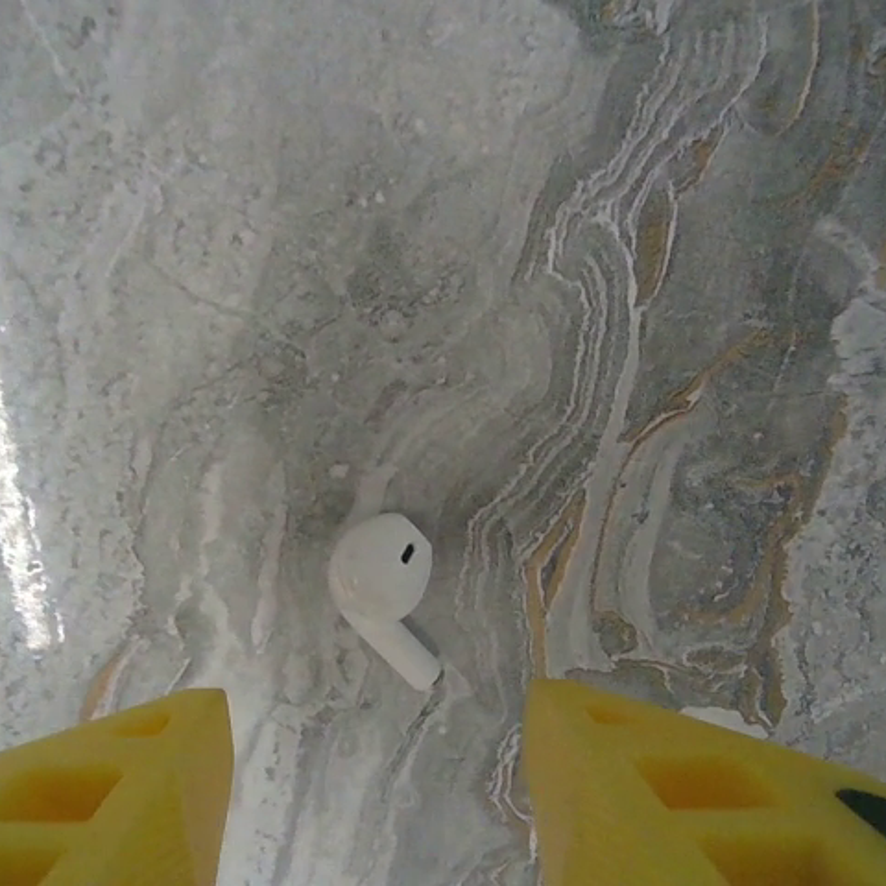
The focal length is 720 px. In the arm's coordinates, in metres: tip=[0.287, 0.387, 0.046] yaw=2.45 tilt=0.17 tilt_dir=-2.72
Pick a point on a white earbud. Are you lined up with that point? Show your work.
White earbud: pixel (381, 563)
Spot straight below the gripper: (365, 622)
Error right in the picture ≈ 0.002 m
Error up in the picture ≈ 0.010 m
Picture right, in the arm's axes = (cos(yaw), sin(yaw)) = (cos(2.45), sin(2.45)) = (-0.770, 0.638)
Picture up, in the arm's axes = (-sin(yaw), cos(yaw)) = (-0.638, -0.770)
Move = error right × picture right + error up × picture up = 0.002 × (-0.770, 0.638) + 0.010 × (-0.638, -0.770) = (-0.008, -0.006) m
Target = tip + move = (0.287, 0.387) + (-0.008, -0.006) = (0.279, 0.381) m
Length of the move = √((-0.008)² + (-0.006)²) = 0.010 m
Lined up (within 0.02 m)? 0.010 < 0.02, so yes
